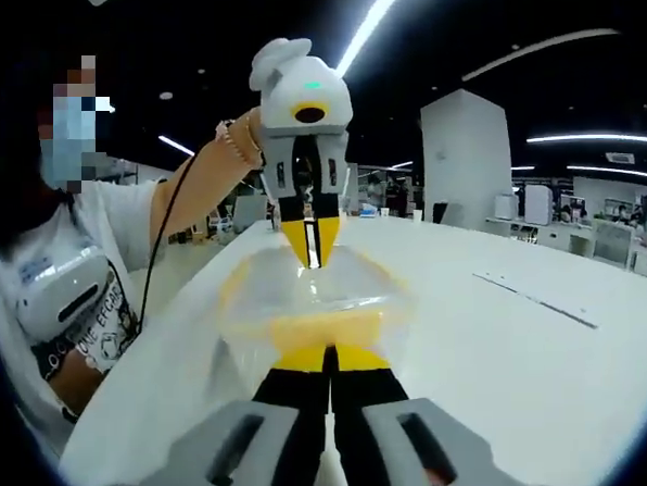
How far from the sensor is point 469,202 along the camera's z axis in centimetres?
252.0

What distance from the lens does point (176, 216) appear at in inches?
11.37

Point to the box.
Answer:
[313,293]

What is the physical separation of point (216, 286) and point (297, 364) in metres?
0.358

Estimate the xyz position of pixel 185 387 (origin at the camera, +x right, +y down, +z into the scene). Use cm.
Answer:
(-12.0, 12.3, 14.0)

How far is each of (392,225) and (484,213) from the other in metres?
2.151

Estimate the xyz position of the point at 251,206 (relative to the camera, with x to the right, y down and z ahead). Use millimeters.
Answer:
(-892, -457, 2710)

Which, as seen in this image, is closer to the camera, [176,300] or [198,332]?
[198,332]

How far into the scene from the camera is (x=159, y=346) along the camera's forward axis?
190 millimetres

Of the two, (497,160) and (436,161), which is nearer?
(497,160)

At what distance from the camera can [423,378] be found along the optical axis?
156mm

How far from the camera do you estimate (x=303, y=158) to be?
0.682 feet

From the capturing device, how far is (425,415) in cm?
4.6

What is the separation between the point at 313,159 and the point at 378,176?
17.109 feet

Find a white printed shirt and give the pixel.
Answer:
[70,285]

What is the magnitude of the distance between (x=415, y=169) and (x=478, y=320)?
4.006m

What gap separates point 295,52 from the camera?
13.6cm

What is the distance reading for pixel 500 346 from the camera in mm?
170

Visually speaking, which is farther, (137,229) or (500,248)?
(500,248)
